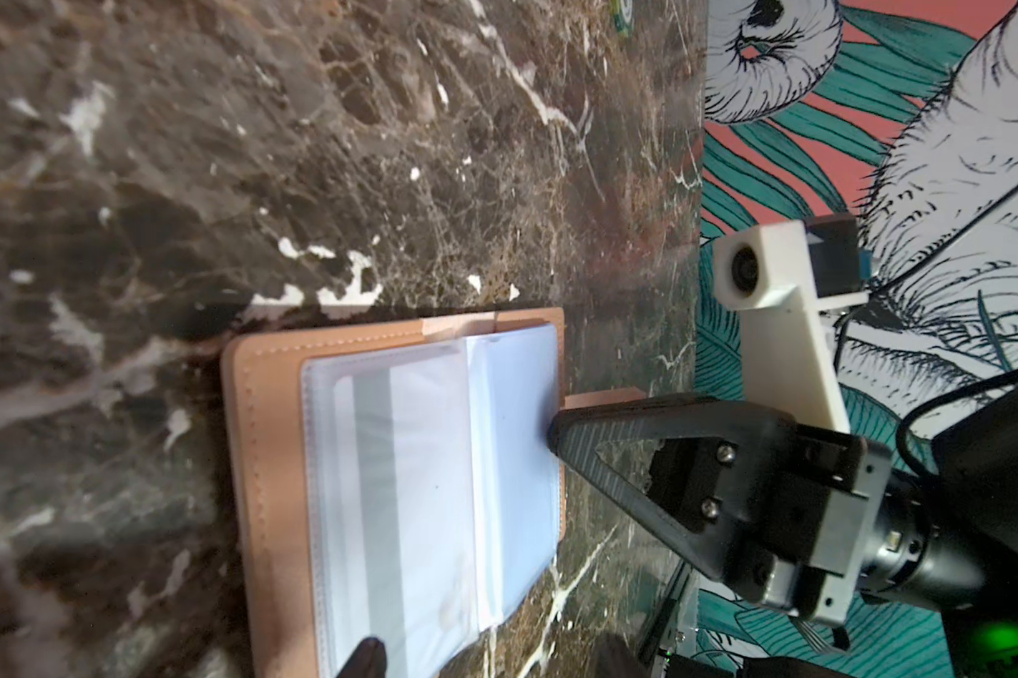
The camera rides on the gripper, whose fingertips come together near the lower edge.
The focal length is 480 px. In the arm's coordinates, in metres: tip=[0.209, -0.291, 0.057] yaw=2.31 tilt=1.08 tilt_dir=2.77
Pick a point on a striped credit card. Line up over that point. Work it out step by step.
Striped credit card: at (394, 492)
Where the gripper would land: (349, 616)
Error right in the image ≈ 0.016 m
Error up in the image ≈ 0.025 m
Image right, in the arm's axes = (cos(yaw), sin(yaw)) = (cos(2.31), sin(2.31)) = (-0.674, 0.739)
Image up, in the arm's axes = (-sin(yaw), cos(yaw)) = (-0.739, -0.674)
Move = error right · image right + error up · image up = 0.016 · (-0.674, 0.739) + 0.025 · (-0.739, -0.674) = (-0.029, -0.005) m
Target = tip + move = (0.209, -0.291) + (-0.029, -0.005) = (0.180, -0.296) m
Distance to move = √((-0.029)² + (-0.005)²) = 0.029 m
Lined up to begin with (within 0.02 m)? 0.029 ≥ 0.02, so no
